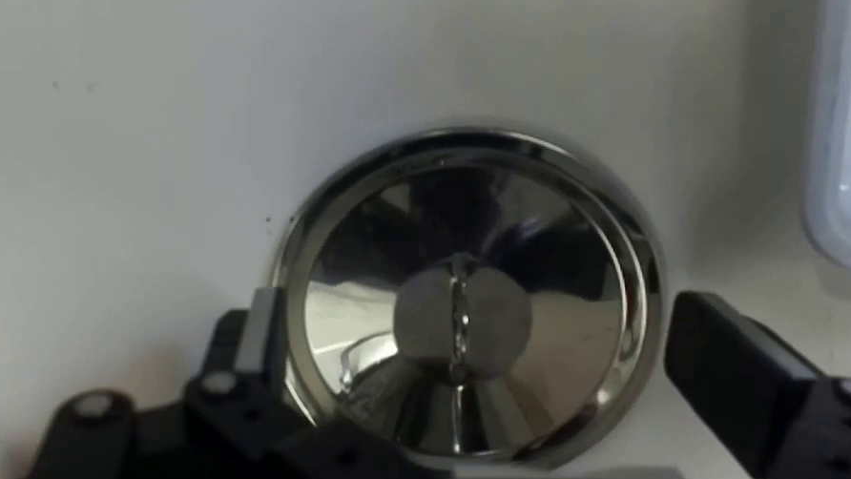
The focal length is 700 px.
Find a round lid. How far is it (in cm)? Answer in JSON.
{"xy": [467, 275], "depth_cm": 17.8}
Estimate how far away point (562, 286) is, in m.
0.177
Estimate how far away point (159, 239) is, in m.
0.184
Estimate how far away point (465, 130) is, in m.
0.169
